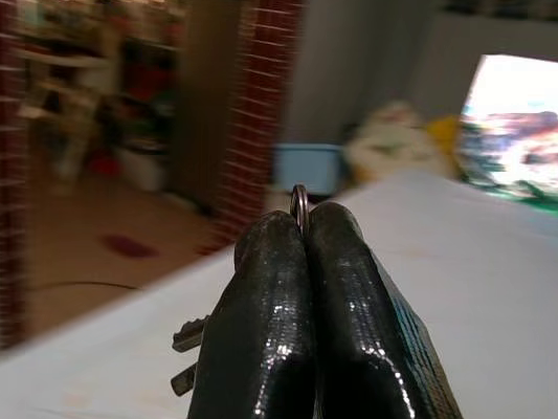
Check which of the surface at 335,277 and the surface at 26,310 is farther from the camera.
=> the surface at 26,310
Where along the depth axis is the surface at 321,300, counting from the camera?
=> 6.5 cm
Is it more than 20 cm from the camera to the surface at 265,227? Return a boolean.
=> false
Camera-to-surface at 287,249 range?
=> 7.3 cm
